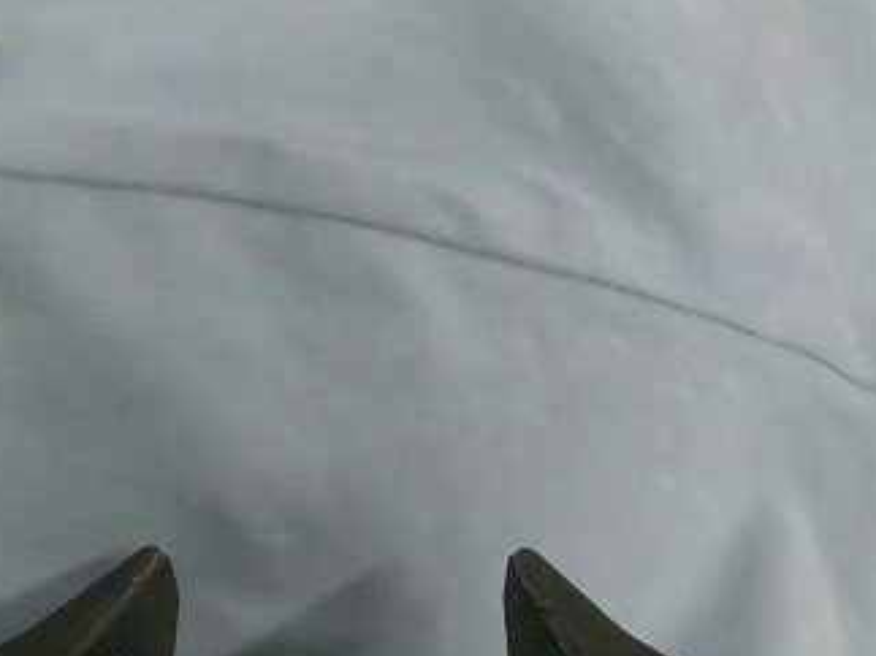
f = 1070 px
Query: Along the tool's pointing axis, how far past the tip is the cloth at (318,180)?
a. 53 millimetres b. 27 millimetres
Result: a
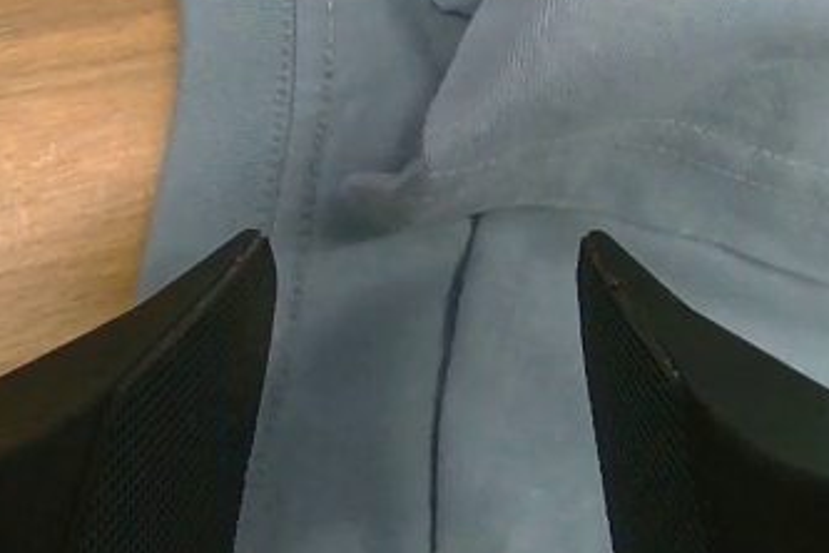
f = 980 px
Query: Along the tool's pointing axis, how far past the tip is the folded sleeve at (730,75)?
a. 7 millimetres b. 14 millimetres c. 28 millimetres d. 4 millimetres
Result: c
